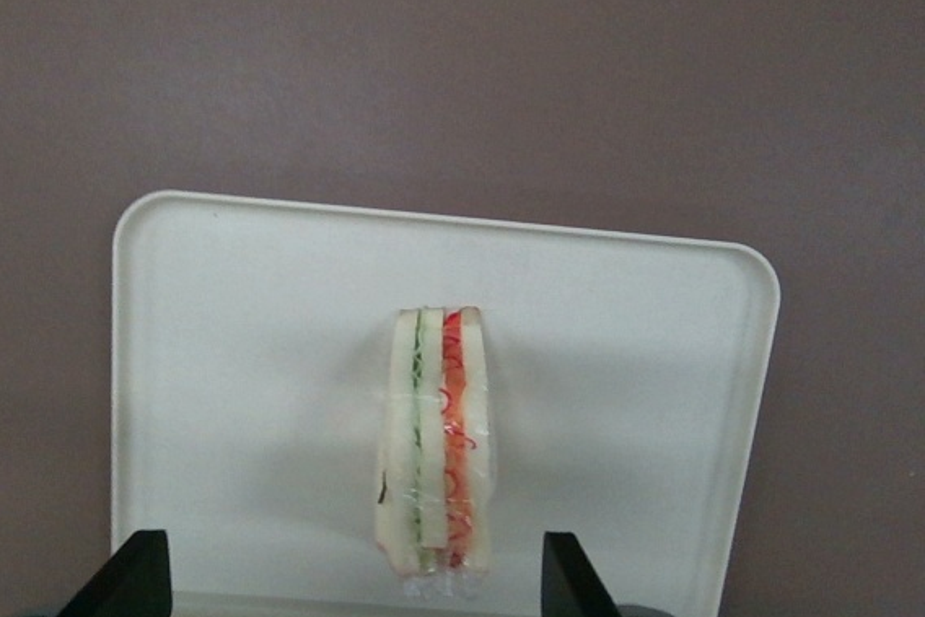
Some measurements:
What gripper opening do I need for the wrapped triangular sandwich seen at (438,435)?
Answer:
About 0.056 meters.
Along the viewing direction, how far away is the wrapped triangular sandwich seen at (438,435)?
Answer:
About 0.315 meters.
